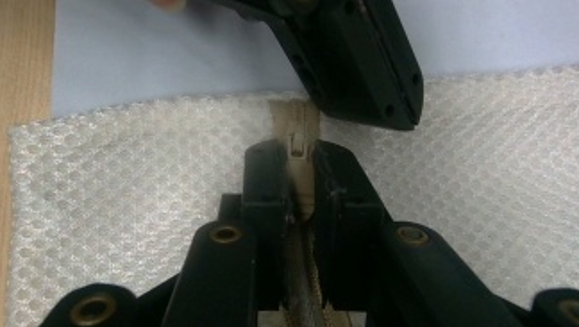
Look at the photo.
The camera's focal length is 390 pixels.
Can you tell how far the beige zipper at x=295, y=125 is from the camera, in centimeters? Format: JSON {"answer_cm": 10.3}
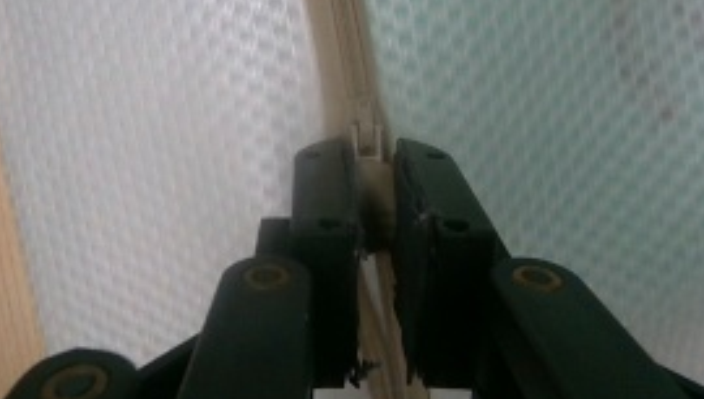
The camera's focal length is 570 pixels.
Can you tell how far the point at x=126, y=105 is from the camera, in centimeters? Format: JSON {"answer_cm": 13.7}
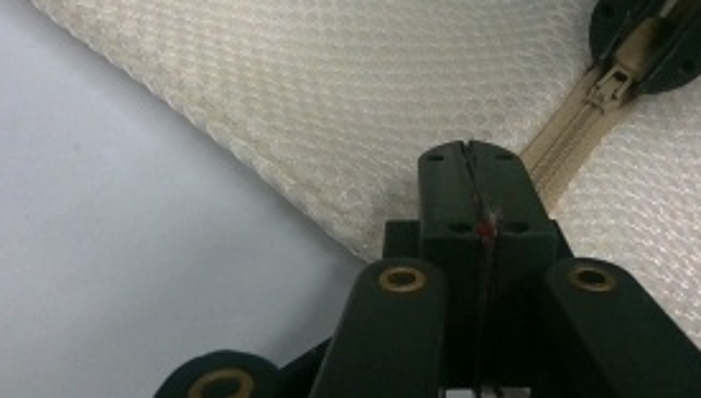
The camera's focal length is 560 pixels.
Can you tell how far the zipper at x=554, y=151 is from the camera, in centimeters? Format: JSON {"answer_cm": 11.2}
